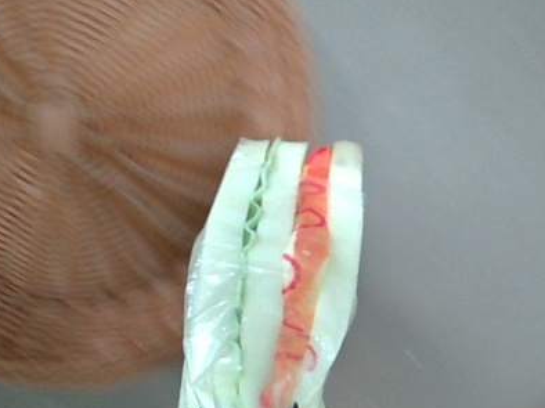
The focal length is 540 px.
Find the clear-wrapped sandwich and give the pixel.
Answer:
(285, 278)

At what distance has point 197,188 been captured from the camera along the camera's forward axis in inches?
12.60

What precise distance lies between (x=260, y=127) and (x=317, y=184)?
0.419 ft

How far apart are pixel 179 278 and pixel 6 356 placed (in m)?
0.10

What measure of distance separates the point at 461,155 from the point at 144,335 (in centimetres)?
21.2

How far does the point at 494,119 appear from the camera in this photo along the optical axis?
0.31 meters

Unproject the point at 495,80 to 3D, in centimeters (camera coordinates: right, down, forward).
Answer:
(12.9, -7.1, 31.2)

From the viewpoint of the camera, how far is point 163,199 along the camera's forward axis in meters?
0.32

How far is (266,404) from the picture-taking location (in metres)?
0.13

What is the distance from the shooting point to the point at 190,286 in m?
0.16

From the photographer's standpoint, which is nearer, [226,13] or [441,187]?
[226,13]

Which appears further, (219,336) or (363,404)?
(363,404)

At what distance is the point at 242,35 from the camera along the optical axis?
0.30 m

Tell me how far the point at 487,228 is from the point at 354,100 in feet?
0.37

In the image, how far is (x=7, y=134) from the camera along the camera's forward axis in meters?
0.33

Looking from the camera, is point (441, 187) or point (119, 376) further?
point (441, 187)

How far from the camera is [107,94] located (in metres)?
0.32

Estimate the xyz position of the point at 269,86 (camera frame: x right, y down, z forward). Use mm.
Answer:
(-1, -60, 286)
